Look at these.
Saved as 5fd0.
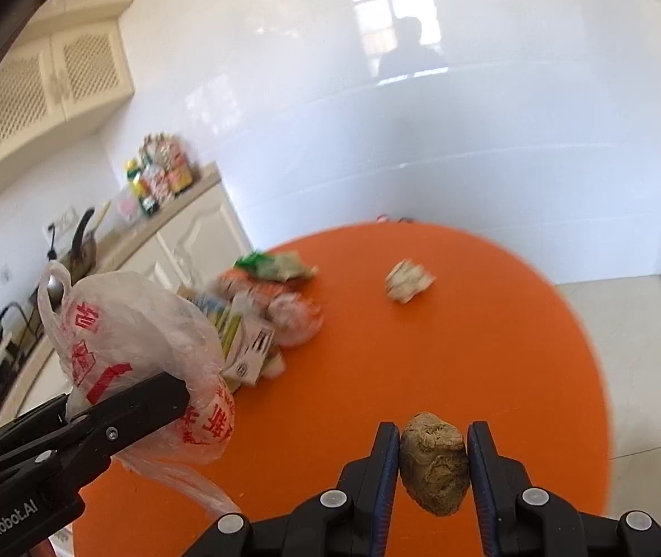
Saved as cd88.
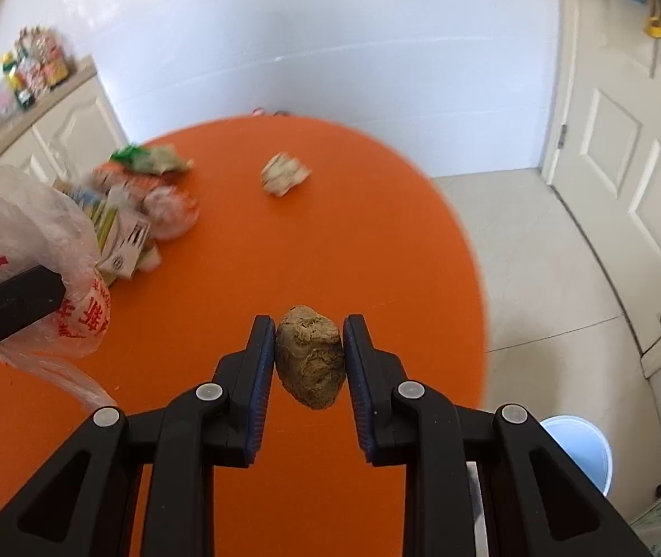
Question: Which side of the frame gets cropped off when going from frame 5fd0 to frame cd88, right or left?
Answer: left

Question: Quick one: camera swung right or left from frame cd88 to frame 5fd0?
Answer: left

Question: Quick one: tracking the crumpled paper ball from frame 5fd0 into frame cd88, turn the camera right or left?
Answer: left

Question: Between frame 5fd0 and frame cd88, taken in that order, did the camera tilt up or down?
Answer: down

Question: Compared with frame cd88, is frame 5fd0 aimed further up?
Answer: yes

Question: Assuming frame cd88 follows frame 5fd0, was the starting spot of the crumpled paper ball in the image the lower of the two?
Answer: yes

